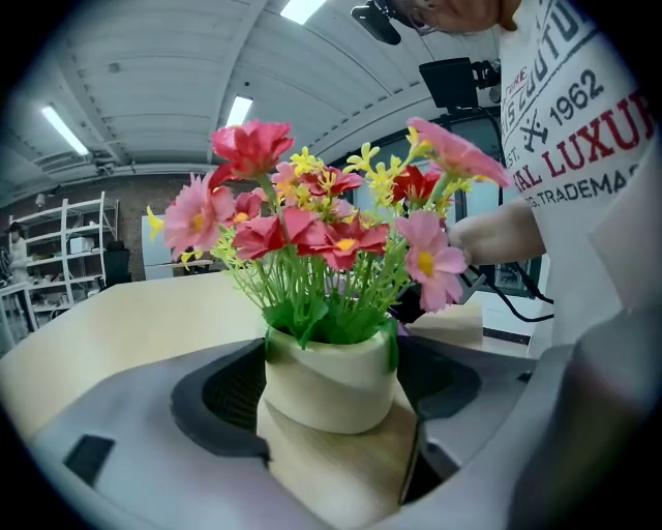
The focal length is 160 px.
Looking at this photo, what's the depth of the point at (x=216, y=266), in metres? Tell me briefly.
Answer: Roughly 2.98 m.
